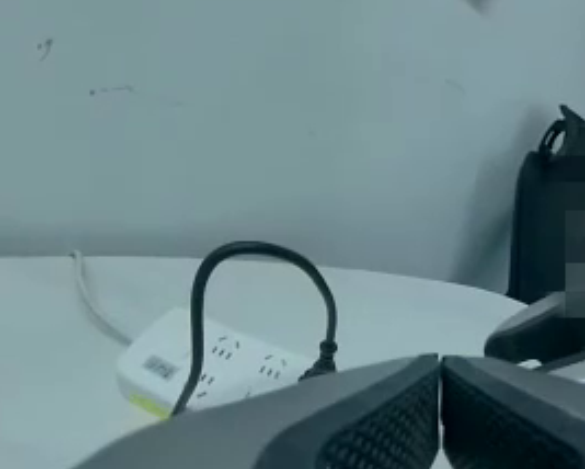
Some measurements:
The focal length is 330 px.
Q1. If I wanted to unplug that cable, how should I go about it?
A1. Grip the plug, not the cord.

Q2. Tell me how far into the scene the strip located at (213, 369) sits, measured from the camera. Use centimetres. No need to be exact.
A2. 27cm.

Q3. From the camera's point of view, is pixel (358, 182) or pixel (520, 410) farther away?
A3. Pixel (358, 182).

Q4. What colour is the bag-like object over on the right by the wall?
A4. It looks black.

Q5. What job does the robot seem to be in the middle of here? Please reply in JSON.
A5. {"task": "handling a plug or cable at a power strip", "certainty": "likely, but not certain"}

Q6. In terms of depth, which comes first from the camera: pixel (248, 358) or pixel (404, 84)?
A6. Pixel (248, 358).

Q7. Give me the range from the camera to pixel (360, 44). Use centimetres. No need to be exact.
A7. 42cm.

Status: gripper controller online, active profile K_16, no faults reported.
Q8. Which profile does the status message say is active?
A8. The active profile is K_16.

